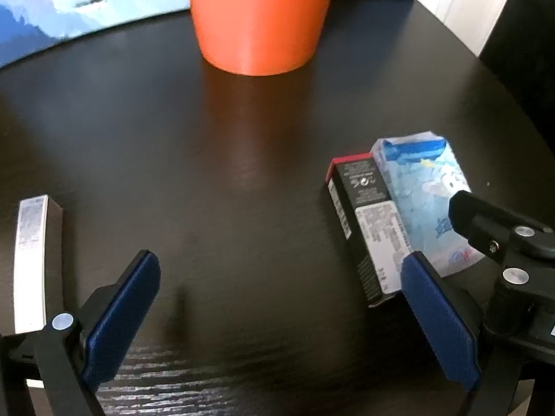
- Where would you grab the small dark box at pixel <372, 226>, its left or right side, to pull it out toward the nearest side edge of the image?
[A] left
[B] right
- [B] right
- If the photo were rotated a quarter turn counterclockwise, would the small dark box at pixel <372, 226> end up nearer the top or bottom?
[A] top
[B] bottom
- [A] top
